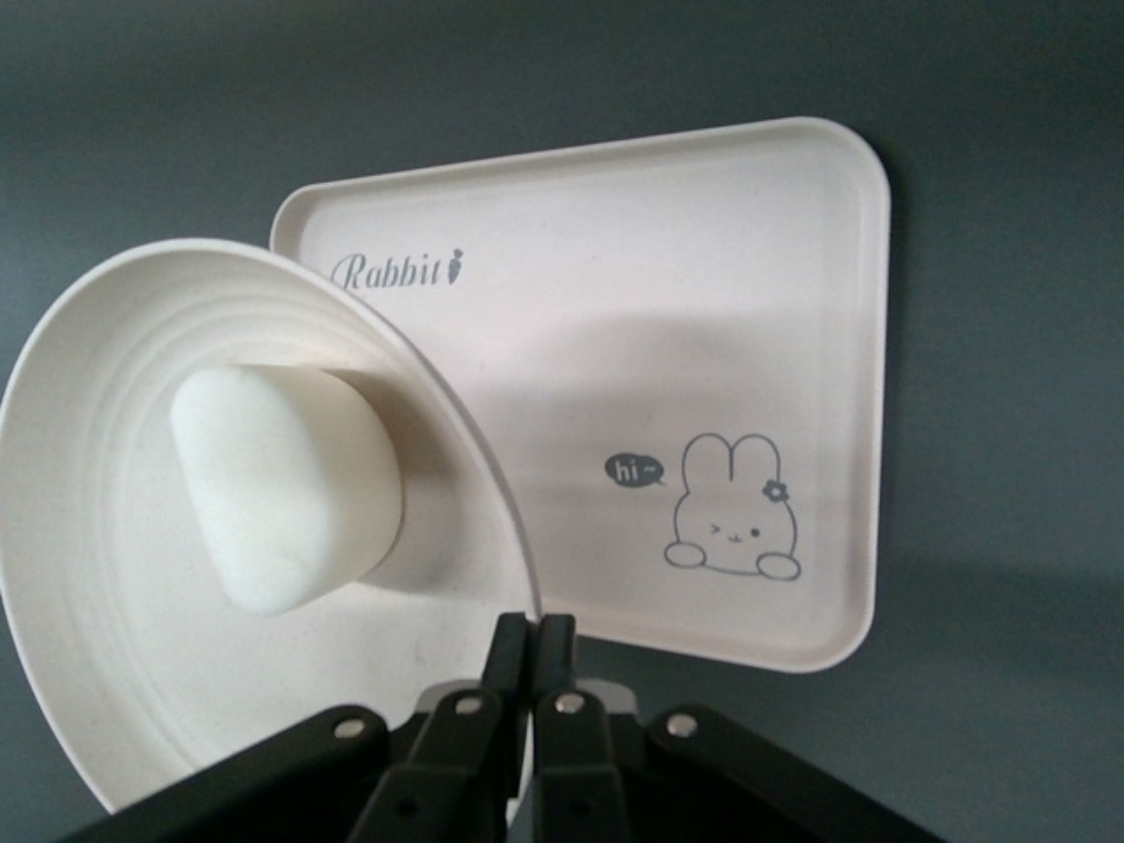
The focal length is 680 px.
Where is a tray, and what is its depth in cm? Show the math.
Location: (650, 315)
Edges: (571, 150), (639, 643)
Apparent span = √((639 − 571)² + (643 − 150)²) = 498 px
Actual span ≈ 22.1 cm
Distance from the camera = focal length × actual span / apparent span = 680 × 22.1 / 498 = 30.2 cm
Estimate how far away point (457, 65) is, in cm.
30.8
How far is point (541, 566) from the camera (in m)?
0.331
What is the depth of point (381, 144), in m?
0.332
